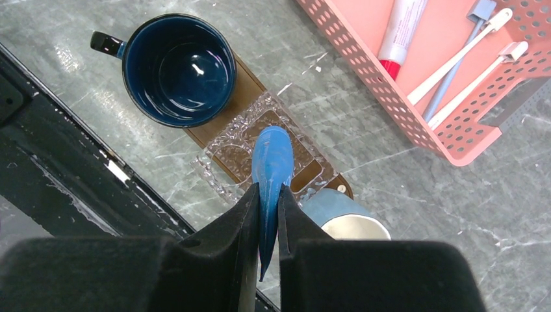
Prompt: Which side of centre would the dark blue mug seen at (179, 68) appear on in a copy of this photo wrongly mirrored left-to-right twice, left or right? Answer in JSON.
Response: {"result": "left"}

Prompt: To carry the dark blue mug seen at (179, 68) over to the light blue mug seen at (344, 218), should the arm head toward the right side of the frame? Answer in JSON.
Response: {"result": "yes"}

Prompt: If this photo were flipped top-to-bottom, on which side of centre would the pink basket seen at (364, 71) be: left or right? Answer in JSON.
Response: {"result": "right"}

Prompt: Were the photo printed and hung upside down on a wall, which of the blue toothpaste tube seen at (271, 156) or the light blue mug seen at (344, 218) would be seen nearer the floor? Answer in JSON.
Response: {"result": "the blue toothpaste tube"}

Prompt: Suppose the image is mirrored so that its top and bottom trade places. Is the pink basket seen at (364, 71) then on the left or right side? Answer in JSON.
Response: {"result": "right"}

